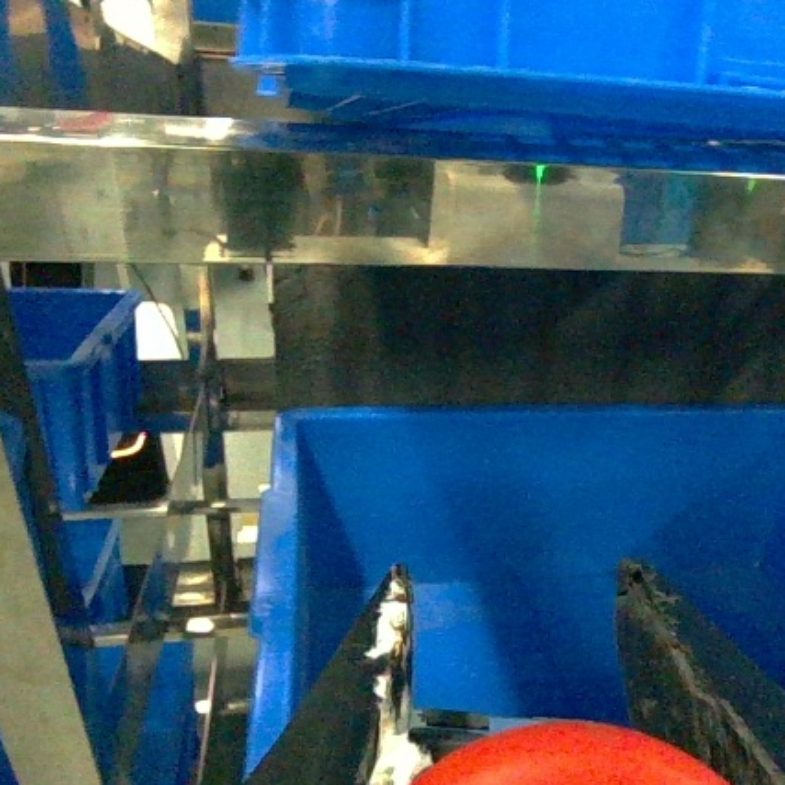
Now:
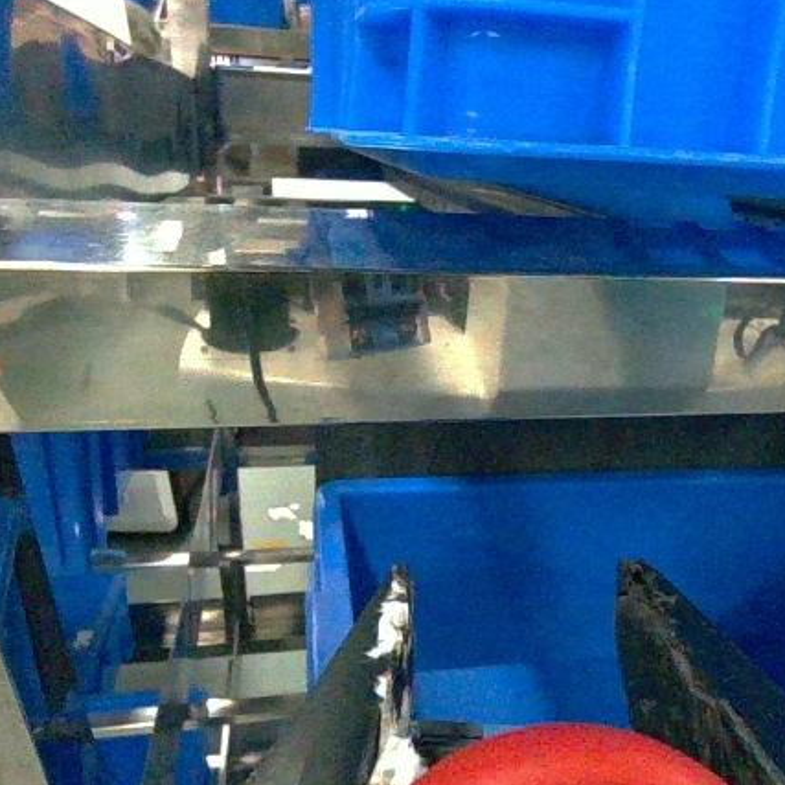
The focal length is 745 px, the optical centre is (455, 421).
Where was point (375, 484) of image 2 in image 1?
[331, 413]
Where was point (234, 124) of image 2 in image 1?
[214, 107]
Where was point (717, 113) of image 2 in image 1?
[478, 41]
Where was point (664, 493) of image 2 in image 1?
[590, 424]
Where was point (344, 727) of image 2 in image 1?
on the gripper
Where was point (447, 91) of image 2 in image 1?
[293, 27]
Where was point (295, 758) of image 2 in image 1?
on the gripper
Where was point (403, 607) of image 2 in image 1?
on the gripper
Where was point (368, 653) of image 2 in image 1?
on the gripper
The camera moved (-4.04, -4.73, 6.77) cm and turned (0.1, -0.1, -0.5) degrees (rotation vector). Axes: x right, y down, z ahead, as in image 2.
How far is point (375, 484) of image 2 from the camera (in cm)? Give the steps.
In image 1: (331, 413)
Lens distortion: small
With the camera's turn undone = (331, 413) rotated by (-0.1, 0.1, 0.5) degrees = (332, 413)
Shift in y = 413 − 484 = -71 px
Pixels from centre = 413 − 421 = -8 px
Depth = (focal length × move down − pixels from centre × move ahead) / shift = (745 × (-4.73) − (-8) × 6.77) / (-71) = (-3523.85 − (-54.16)) / (-71) = -3469.69 / (-71) = 48.9 cm
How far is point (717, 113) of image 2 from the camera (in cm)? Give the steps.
In image 1: (478, 41)
Lens distortion: small
With the camera's turn undone = (478, 41) rotated by (-0.1, 0.1, 0.5) degrees = (483, 43)
Shift in x = 483 − 717 = -234 px
Pixels from centre = 483 − 455 = 28 px
Depth = (focal length × move right − pixels from centre × move ahead) / shift = (745 × (-4.04) − 28 × 6.77) / (-234) = (-3009.8 − 189.56) / (-234) = -3199.36 / (-234) = 13.7 cm
